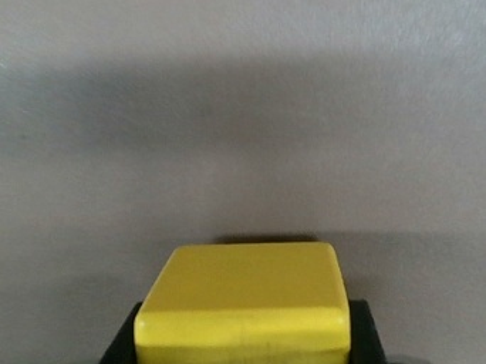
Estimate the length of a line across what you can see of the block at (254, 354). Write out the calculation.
Real size ≈ 4.9 cm
Edges: (137, 354), (347, 354)
Size in the image = 347 - 137 = 210 px
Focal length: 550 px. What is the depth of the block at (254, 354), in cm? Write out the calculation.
Distance from the camera = focal length × real size / size in the image = 550 × 4.9 / 210 = 12.8 cm
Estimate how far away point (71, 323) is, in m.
0.186
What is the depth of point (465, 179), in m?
0.172
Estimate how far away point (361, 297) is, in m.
0.179
